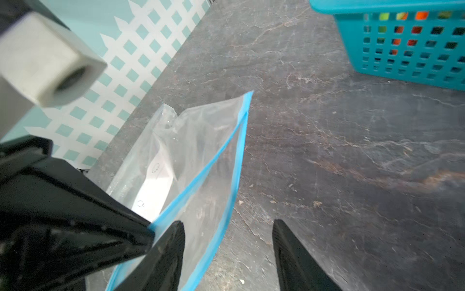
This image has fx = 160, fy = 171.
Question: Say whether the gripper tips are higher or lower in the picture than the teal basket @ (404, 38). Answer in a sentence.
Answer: In the picture, the gripper tips appear lower than the teal basket @ (404, 38).

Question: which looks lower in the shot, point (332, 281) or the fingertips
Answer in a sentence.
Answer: In the shot, point (332, 281) appears lower than the fingertips.

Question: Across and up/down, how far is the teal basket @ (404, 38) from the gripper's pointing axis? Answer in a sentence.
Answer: Shift 5.8 inches to the right and 3.8 inches up.

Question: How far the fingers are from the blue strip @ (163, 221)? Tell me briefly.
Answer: About 2.0 inches.

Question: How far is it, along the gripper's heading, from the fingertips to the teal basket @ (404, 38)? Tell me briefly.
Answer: 3.6 inches ahead.

